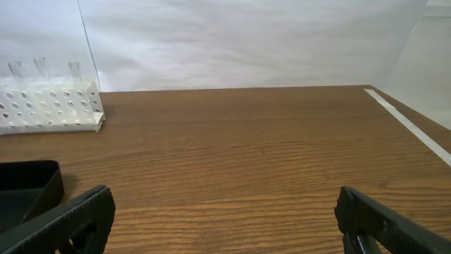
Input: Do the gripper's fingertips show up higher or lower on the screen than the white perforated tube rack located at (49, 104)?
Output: lower
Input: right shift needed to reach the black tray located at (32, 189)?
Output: no
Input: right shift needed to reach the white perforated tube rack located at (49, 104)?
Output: no
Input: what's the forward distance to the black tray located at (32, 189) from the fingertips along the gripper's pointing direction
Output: 13.0 cm
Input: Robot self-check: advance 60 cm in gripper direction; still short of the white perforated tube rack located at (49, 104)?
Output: no
